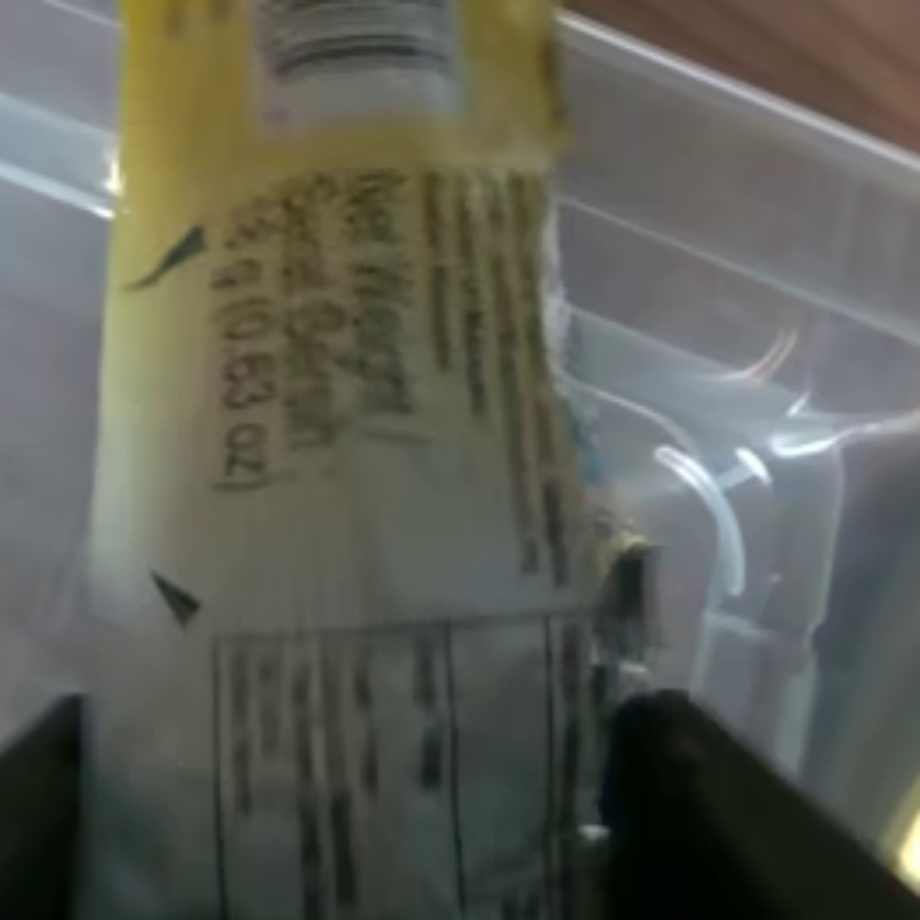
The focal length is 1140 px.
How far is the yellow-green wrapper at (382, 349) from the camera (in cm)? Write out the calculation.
Actual size ≈ 3.4 cm
Edge pixels: (104, 349), (559, 350)
Size in the image = √((559 − 104)² + (350 − 349)²) = 455 px
Distance = focal length × actual size / size in the image = 1140 × 3.4 / 455 = 8.5 cm
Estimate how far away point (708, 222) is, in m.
0.243
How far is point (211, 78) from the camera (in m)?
0.085
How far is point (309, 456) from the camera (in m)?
0.077
